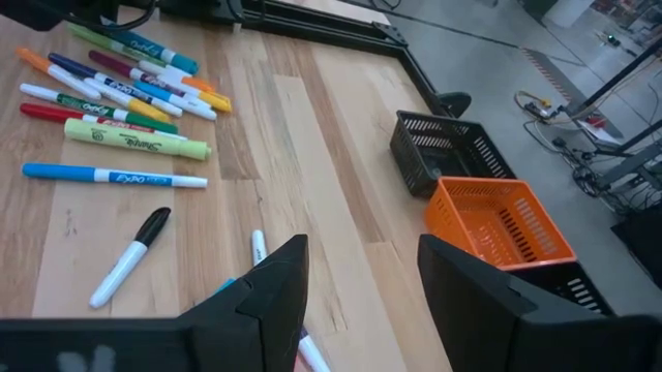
Find the real distance, not the image one, between the point at (280, 98) and the point at (493, 101). Reply in plain English.
=> They're about 287 cm apart.
Which object has the greater depth, the point at (416, 169) or the point at (493, 101)? Reply in plain English.
=> The point at (493, 101), I'd say.
does the point at (341, 188) exceed 20 cm in distance from the camera
=> yes
How far is the point at (280, 98) beyond the point at (200, 187) as seen from the camera? Reply in plain English.
=> Roughly 12 cm farther from the camera.
What's the distance from my viewpoint to the point at (568, 202)? Reply in plain English.
=> It's about 231 cm away.
Distance of the point at (148, 314) from the lens? Reply in plain English.
=> The camera is 24 cm from the point at (148, 314).
Compute the norm of the vector from the point at (341, 188) to the point at (200, 187). Reply in plain English.
=> They're about 15 cm apart.
